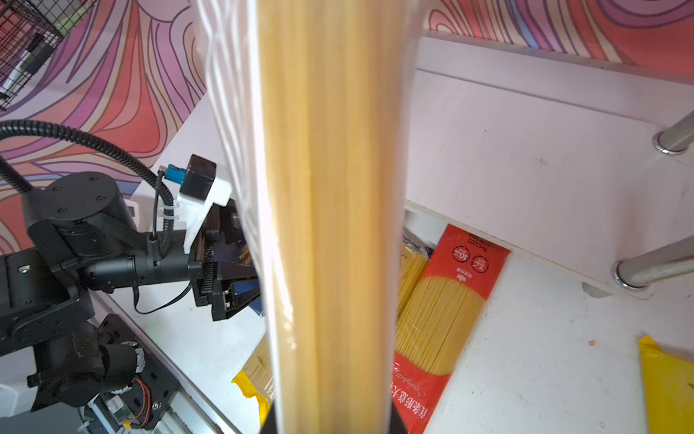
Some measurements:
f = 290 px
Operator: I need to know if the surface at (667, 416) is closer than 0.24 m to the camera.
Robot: no
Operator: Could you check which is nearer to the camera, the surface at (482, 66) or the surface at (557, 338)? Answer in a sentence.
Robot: In the depth comparison of the surface at (482, 66) and the surface at (557, 338), the closer one is the surface at (557, 338).
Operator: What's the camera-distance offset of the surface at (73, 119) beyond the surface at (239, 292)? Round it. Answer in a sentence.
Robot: How much farther the surface at (73, 119) is than the surface at (239, 292) from the camera: 0.17 m.
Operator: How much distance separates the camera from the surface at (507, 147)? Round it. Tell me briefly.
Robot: The depth at the surface at (507, 147) is 0.40 m.
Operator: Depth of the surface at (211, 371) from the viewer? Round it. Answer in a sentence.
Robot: The estimated depth of the surface at (211, 371) from the camera is 0.42 m.
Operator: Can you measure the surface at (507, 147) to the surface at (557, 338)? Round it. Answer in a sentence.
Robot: From the surface at (507, 147) to the surface at (557, 338) it is 0.24 m.
